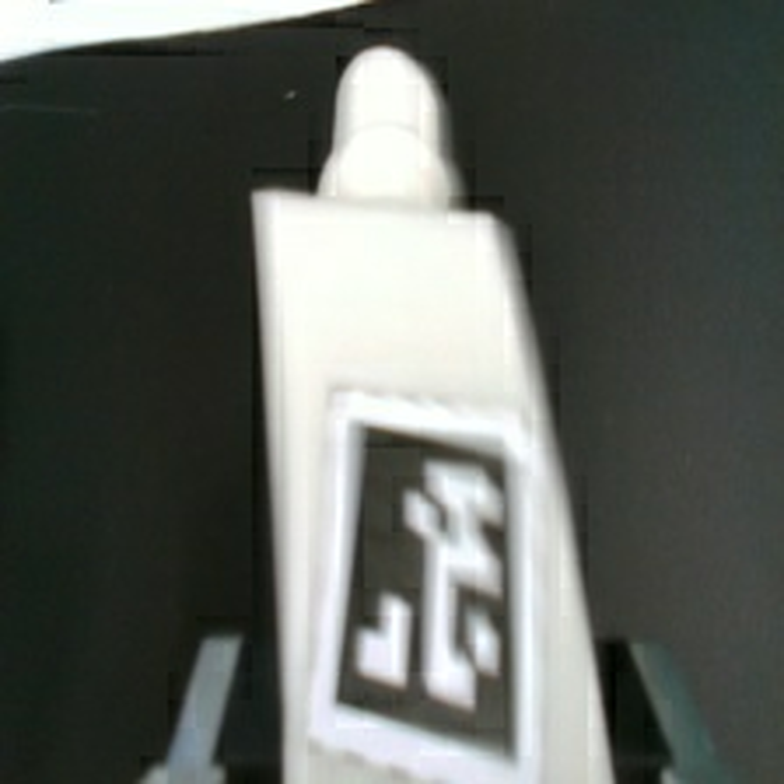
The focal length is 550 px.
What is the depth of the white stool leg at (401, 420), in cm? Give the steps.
Real size ~ 3.6 cm
Edges: (267, 428), (546, 413)
Size in pixels = sqrt((546 - 267)**2 + (428 - 413)**2) = 279 px
Depth = focal length * real size / size in pixels = 550 * 3.6 / 279 = 7.1 cm
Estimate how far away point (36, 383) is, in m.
0.11
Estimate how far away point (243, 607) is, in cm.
9.7
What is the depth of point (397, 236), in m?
0.08
